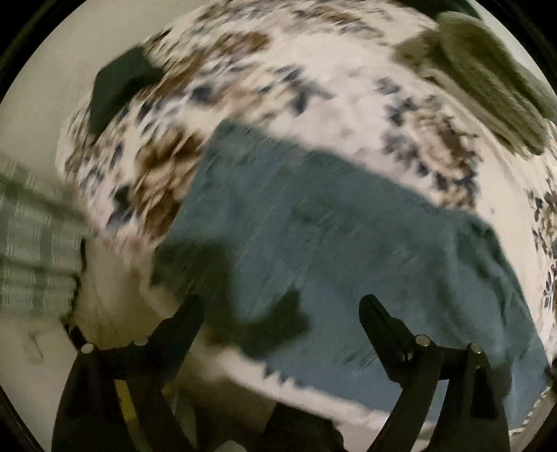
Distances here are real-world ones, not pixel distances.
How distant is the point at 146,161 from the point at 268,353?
27.5 centimetres

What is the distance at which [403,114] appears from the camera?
0.671ft

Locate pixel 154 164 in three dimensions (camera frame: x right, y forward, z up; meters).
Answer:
(-0.164, 0.231, 0.094)

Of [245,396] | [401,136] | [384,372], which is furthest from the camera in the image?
[245,396]

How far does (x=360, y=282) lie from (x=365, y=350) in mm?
66

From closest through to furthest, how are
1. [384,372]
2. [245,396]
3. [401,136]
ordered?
[384,372]
[401,136]
[245,396]

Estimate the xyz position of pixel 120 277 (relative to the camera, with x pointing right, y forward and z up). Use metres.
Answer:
(-0.659, 0.679, -0.170)

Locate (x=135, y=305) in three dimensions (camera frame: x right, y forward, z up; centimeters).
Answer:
(-55.9, 64.9, -26.7)

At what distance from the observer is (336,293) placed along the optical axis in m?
0.178

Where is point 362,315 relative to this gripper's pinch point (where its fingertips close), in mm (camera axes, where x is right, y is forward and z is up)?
(44, -27, -8)

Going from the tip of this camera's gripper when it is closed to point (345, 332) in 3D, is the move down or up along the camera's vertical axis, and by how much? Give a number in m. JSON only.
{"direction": "down", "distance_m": 0.052}

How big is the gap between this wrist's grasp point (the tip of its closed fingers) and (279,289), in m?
0.054

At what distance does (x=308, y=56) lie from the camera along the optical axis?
24.2 centimetres

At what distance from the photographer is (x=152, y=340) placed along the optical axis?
0.069 meters

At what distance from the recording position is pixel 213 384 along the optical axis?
550 mm

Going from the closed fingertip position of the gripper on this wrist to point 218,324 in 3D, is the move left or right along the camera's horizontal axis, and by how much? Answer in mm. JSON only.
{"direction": "left", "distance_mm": 59}

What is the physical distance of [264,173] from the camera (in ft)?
0.669

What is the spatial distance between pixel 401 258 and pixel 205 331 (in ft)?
0.662

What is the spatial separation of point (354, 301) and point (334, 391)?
9.7cm

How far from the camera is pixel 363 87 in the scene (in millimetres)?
219

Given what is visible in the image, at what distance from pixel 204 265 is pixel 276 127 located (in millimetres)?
164

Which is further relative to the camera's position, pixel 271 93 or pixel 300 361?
pixel 271 93

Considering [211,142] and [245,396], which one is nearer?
[211,142]

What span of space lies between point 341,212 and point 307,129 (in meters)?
0.098

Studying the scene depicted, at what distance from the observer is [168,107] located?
24.4 centimetres

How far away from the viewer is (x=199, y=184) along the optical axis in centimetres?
20.8

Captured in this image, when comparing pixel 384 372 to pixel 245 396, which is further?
pixel 245 396
